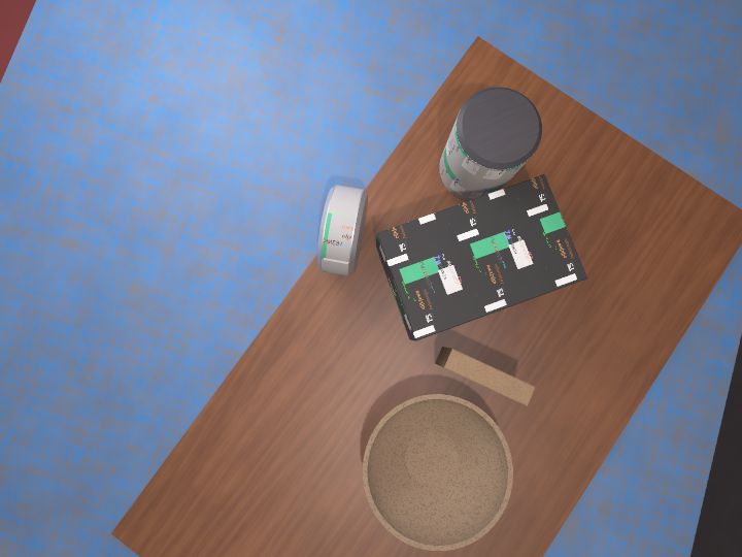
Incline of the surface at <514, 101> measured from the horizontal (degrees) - 0 deg
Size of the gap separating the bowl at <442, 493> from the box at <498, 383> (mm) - 19 mm
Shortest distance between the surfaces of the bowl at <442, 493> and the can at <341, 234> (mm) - 129 mm
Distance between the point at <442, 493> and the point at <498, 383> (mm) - 133 mm
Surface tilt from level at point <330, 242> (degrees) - 29 deg
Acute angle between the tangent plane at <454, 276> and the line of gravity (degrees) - 90 deg
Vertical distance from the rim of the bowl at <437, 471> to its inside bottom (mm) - 44 mm
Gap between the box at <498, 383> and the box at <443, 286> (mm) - 18 mm
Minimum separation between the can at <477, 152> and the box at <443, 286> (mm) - 8 mm
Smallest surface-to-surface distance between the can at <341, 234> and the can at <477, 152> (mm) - 84 mm
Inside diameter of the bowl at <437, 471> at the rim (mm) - 129 mm
